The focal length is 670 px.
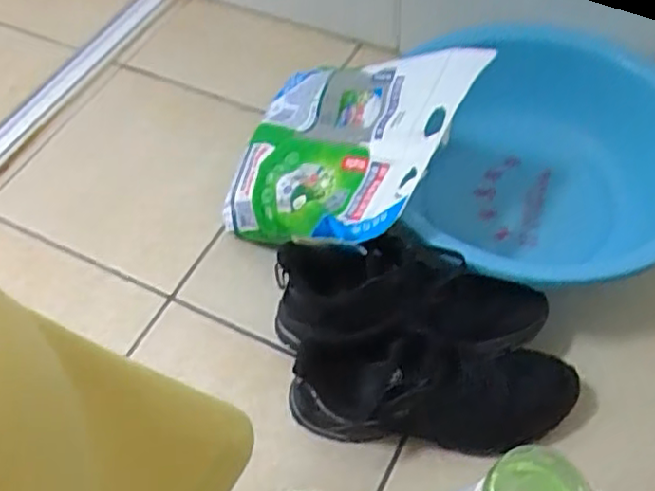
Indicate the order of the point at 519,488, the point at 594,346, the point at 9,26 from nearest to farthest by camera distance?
the point at 519,488 < the point at 594,346 < the point at 9,26

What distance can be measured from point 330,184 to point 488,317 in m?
0.215

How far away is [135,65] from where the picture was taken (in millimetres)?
1077

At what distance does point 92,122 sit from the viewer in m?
0.976

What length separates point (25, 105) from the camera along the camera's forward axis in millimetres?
1024

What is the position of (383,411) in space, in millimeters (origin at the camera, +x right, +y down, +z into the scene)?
(50, 148, 591)

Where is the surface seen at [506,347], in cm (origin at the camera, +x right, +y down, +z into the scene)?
(17.2, 9.8, 64.2)

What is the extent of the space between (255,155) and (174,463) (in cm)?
50.5

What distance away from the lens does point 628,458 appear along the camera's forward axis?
639 millimetres

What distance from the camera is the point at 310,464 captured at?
2.116 feet

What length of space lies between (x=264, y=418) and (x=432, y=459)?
17.1 centimetres

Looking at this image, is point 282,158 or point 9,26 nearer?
point 282,158

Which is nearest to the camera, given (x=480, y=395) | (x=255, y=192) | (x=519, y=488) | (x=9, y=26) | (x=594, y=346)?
(x=519, y=488)

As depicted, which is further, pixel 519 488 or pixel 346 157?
pixel 346 157

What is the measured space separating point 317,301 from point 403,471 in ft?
0.602

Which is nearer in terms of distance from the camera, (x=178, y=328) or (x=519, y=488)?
(x=519, y=488)

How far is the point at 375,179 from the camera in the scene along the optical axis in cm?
67.2

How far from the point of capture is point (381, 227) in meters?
0.632

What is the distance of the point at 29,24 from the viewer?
3.870 ft

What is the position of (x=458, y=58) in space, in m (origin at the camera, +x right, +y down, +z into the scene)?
(0.133, -0.189, 0.673)

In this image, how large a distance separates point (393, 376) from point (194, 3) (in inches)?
33.84

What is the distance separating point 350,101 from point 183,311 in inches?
12.10

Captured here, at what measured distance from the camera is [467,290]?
62.9 centimetres
